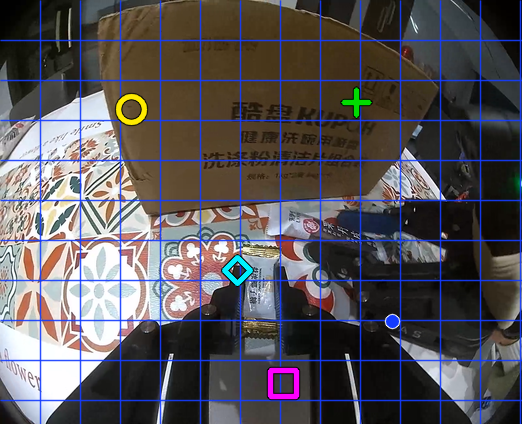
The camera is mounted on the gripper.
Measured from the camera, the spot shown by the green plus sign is 101 millimeters away.
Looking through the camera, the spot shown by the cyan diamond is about 120 millimeters away.
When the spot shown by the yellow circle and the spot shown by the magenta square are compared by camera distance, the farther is the spot shown by the magenta square.
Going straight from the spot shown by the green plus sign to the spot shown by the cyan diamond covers 131 millimeters.
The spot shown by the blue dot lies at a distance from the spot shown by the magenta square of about 81 millimeters.
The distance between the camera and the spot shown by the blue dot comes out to 68 millimeters.
